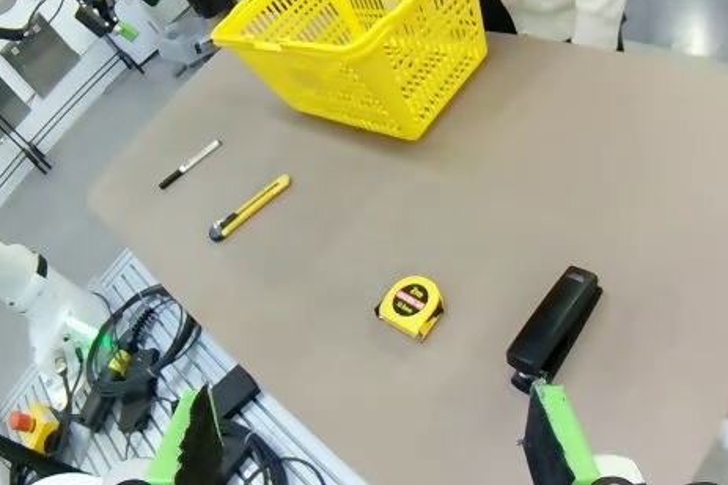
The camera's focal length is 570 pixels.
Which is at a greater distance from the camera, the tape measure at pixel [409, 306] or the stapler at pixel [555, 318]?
tape measure
